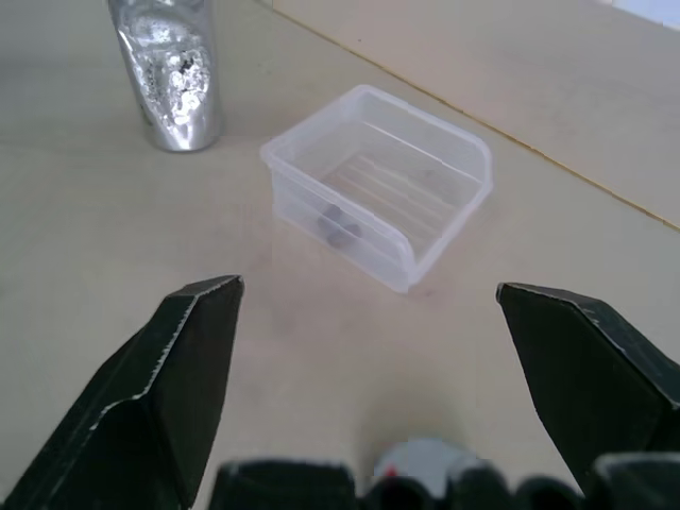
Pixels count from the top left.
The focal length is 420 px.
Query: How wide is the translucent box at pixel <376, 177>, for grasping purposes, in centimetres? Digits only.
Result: 11.5
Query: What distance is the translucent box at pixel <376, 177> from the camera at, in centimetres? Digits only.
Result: 28.9
